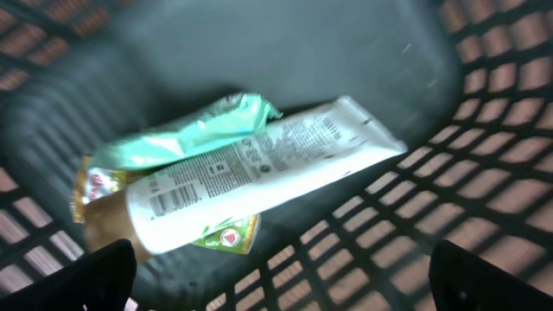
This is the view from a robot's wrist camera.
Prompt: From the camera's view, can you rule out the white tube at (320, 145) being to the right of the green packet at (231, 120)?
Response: no

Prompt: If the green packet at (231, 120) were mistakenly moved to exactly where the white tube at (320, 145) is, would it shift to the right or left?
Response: right

